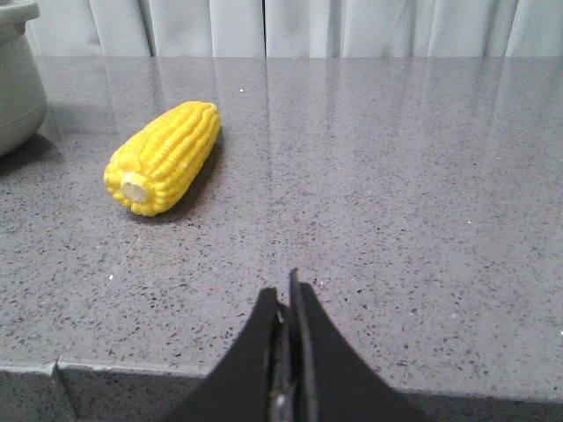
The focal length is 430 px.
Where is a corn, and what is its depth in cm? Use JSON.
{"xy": [153, 169], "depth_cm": 27.0}
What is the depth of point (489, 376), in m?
0.180
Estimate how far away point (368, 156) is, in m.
0.374
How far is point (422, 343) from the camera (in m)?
0.196
